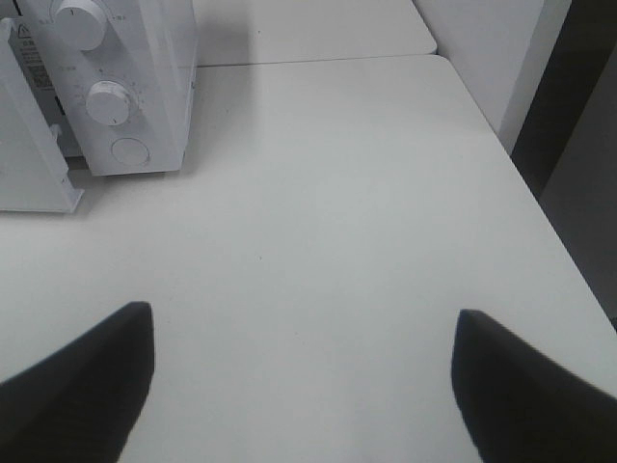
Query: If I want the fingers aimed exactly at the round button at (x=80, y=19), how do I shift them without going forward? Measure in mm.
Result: Left: 170 mm and up: 78 mm
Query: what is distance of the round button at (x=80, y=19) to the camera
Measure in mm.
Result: About 375 mm
